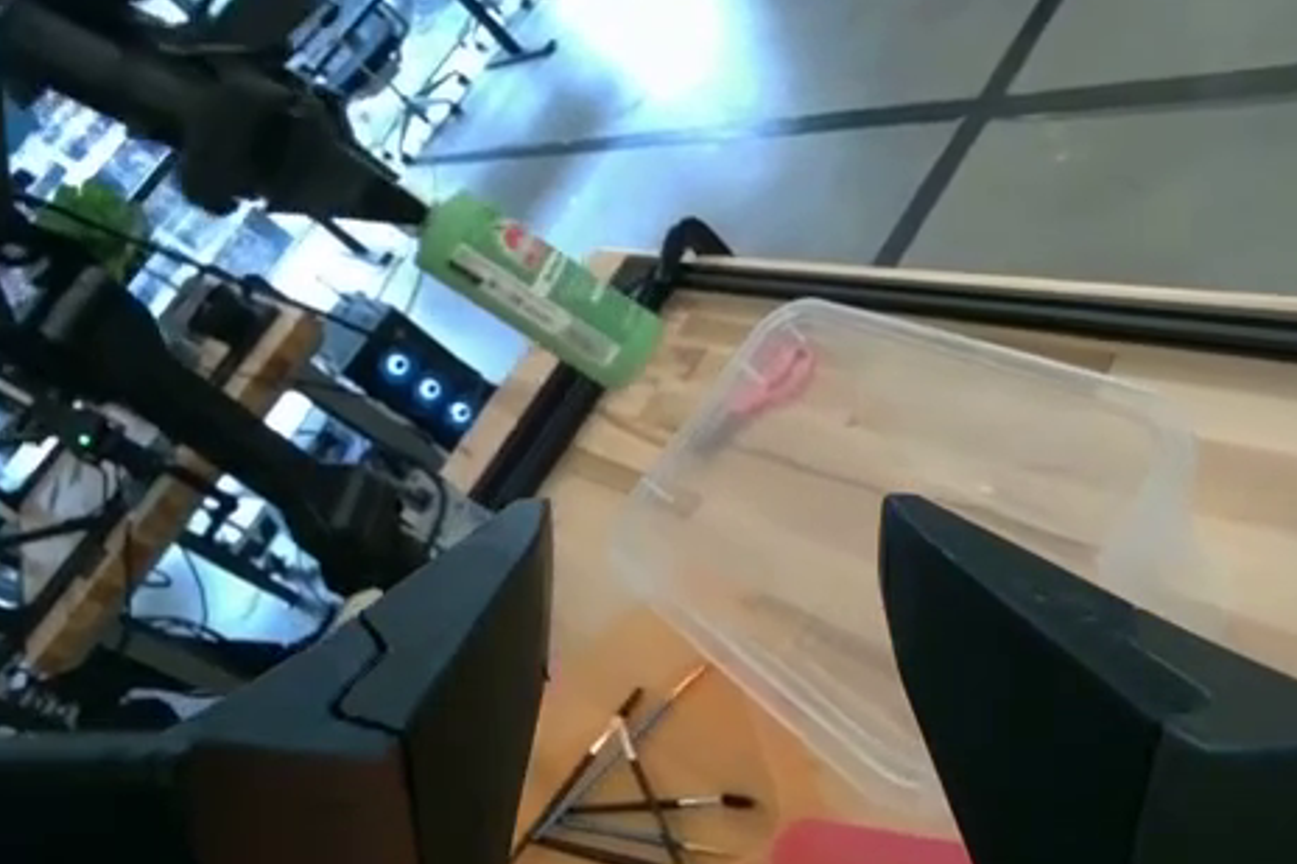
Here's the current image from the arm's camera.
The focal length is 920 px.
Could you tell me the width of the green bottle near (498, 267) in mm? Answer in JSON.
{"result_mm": 47}
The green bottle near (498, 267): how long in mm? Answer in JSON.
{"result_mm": 139}
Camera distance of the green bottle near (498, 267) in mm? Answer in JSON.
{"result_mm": 486}
